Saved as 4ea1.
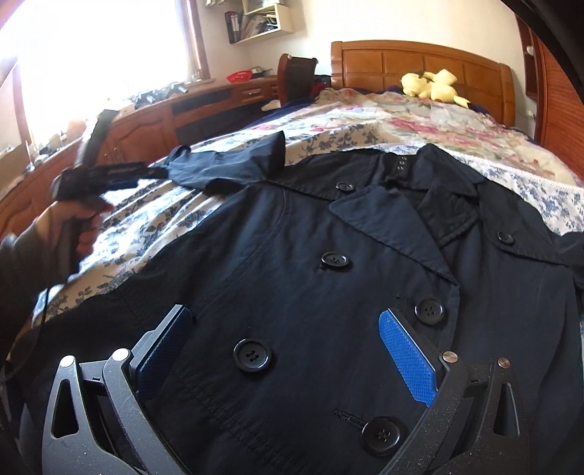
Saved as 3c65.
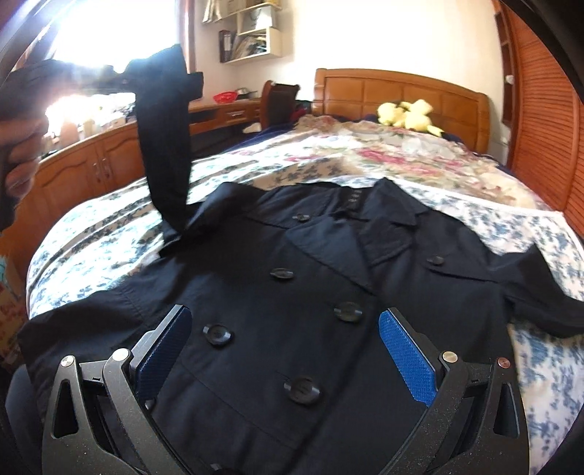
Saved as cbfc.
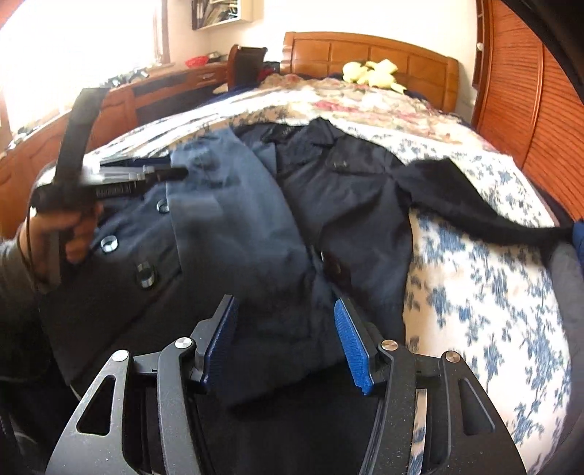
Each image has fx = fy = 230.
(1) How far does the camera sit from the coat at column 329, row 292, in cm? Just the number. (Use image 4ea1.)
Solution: 16.1
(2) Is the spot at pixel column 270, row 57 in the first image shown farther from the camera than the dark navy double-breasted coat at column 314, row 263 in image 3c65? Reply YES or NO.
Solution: YES.
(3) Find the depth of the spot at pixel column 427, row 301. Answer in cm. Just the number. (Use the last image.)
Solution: 17.6
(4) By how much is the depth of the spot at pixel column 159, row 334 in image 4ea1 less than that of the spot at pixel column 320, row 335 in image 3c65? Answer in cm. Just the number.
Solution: 10.4
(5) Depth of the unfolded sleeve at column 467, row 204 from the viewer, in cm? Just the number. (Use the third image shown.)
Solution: 25.1
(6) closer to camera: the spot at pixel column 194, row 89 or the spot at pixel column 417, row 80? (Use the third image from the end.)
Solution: spot at pixel column 417, row 80
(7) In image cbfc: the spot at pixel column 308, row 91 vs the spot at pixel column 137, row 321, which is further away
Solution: spot at pixel column 308, row 91
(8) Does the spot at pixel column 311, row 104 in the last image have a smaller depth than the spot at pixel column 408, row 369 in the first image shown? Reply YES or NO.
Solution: NO.
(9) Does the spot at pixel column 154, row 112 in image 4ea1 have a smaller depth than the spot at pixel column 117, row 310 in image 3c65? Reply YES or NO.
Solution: NO.
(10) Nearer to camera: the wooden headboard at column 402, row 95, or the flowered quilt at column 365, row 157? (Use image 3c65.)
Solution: flowered quilt
